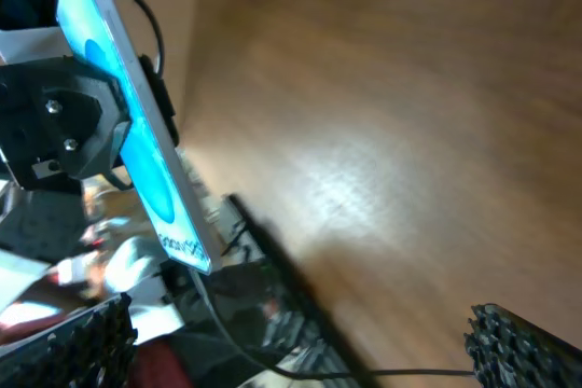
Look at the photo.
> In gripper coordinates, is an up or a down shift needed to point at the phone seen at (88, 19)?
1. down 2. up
2. up
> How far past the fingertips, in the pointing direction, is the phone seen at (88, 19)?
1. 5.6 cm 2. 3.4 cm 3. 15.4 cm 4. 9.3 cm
4. 9.3 cm
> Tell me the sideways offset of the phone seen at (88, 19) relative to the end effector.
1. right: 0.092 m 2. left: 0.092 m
2. left: 0.092 m
